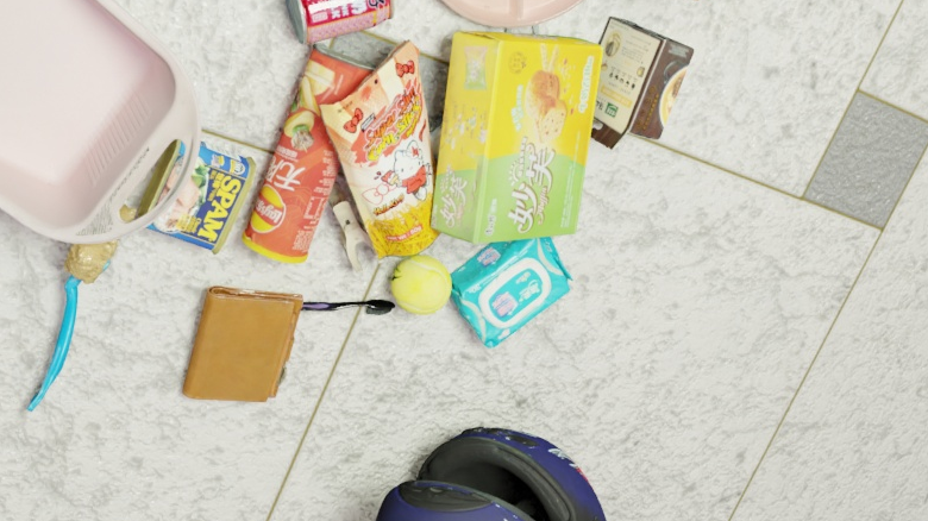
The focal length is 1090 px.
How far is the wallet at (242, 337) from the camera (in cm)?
115.6
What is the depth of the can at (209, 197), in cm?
107.7
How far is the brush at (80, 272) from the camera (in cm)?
107.3
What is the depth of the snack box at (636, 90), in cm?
116.0
